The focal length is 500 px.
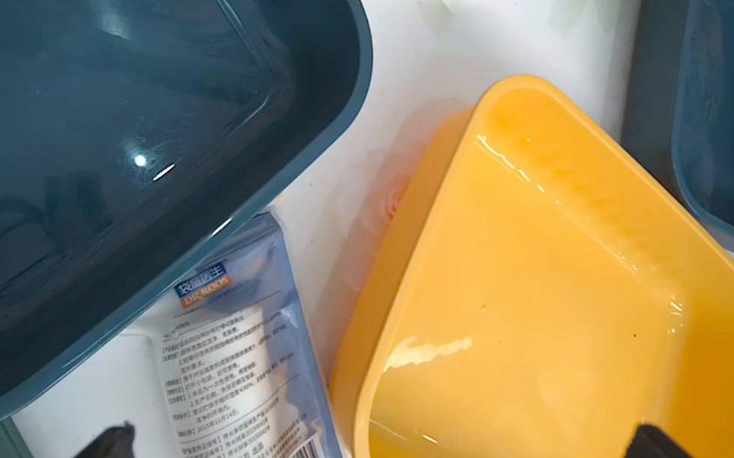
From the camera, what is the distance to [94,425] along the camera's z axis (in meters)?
0.262

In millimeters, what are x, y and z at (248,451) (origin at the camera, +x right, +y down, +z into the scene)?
(-55, 96, 252)

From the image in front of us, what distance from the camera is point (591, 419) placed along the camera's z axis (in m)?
0.424

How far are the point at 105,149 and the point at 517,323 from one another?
0.296 metres

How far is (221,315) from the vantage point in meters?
0.257

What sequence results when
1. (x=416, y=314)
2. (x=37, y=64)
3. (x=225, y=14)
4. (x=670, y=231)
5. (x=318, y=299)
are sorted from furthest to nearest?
(x=670, y=231) > (x=416, y=314) > (x=318, y=299) > (x=225, y=14) > (x=37, y=64)

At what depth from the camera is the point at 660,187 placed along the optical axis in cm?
35.7

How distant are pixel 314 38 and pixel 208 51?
0.201ft

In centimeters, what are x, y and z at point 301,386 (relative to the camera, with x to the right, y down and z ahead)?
(-3.5, 7.8, 28.7)

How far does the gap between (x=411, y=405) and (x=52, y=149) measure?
0.823 ft

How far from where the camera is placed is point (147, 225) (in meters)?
0.263

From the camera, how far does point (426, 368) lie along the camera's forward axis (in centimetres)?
35.1

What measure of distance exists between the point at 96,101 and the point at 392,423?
247mm

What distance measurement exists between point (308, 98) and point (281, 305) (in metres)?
0.109

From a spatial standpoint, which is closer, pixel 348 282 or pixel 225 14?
pixel 225 14

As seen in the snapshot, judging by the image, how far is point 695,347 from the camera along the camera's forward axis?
1.496 ft

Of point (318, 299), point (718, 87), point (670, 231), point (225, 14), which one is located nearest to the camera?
point (225, 14)

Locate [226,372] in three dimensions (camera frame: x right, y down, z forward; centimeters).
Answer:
(-6.6, 6.2, 25.1)

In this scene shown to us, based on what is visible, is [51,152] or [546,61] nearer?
[51,152]

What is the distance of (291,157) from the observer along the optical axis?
0.234 metres

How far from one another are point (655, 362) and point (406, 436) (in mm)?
265

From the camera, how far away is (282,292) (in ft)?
0.937

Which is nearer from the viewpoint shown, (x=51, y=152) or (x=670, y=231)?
(x=51, y=152)
